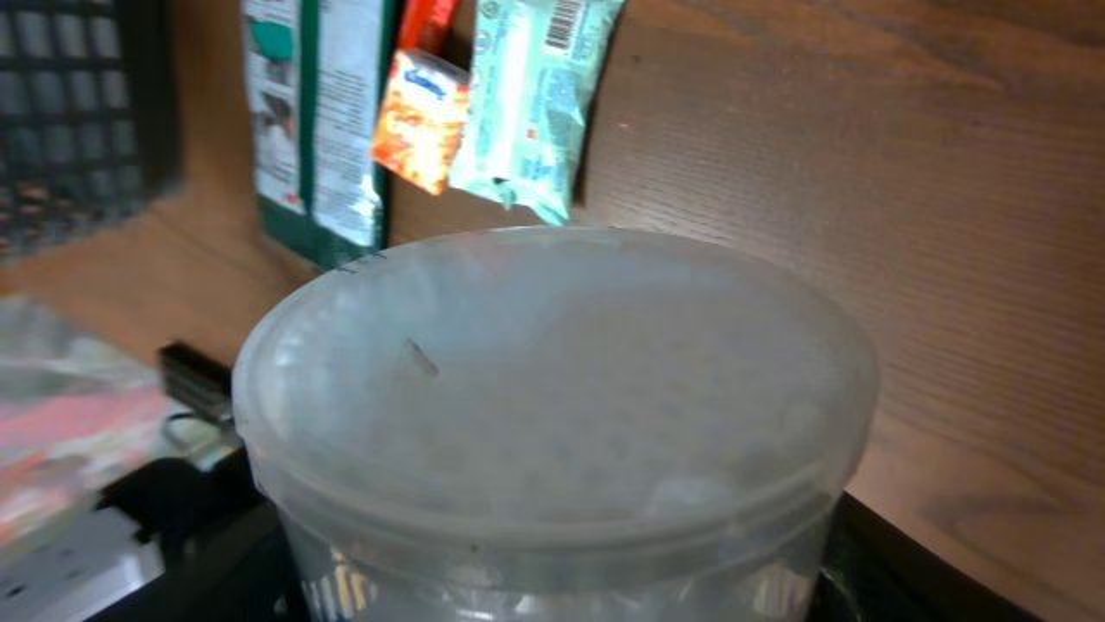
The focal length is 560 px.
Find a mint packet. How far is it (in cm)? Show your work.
Location: (543, 37)
Opposite edges: (469, 83), (586, 112)
Span in the image = √((586 − 469)² + (112 − 83)²) = 121 px
Real span ≈ 6.8 cm
Distance = focal length × real span / span in the image = 560 × 6.8 / 121 = 31.5 cm
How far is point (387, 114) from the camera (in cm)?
34.0
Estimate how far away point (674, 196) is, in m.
0.32
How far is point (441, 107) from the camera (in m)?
0.33
